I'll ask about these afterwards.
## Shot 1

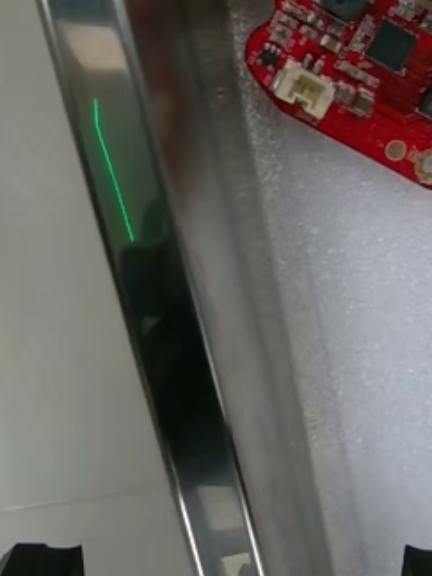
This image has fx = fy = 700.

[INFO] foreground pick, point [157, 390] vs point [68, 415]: Point [157, 390].
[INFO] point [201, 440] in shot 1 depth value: 4.3 in.
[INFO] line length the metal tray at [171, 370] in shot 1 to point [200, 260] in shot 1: 0.7 in.
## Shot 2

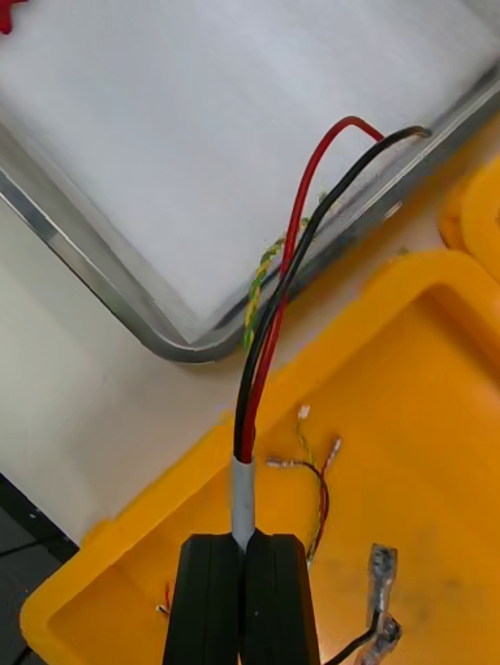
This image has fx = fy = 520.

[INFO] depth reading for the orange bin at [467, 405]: 11.7 in.
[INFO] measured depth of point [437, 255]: 8.6 in.
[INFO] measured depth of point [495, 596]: 12.7 in.
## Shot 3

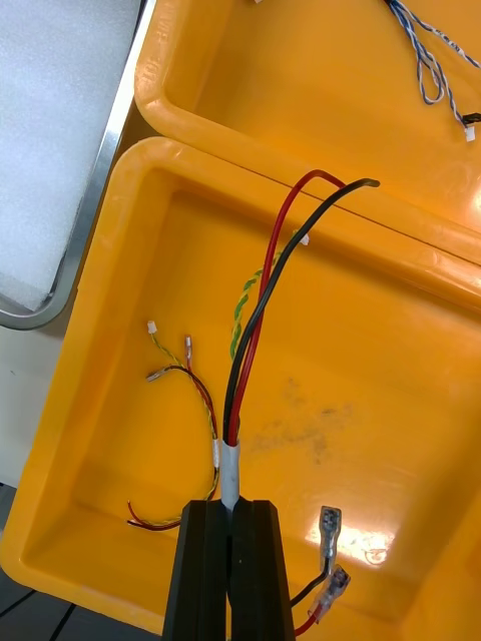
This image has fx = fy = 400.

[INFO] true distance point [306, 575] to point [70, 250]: 12.6 in.
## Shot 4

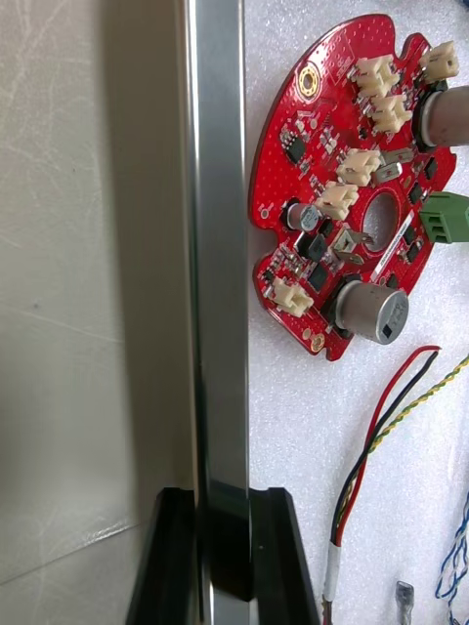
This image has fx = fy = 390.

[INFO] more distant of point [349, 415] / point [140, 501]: Point [349, 415].
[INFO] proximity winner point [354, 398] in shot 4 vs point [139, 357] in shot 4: Point [139, 357] in shot 4.
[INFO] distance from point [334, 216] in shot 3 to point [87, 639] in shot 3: 17.5 in.
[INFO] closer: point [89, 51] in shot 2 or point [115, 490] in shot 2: Point [89, 51] in shot 2.
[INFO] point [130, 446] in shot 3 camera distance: 12.3 in.
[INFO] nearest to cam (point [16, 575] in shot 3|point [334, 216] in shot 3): Point [334, 216] in shot 3.
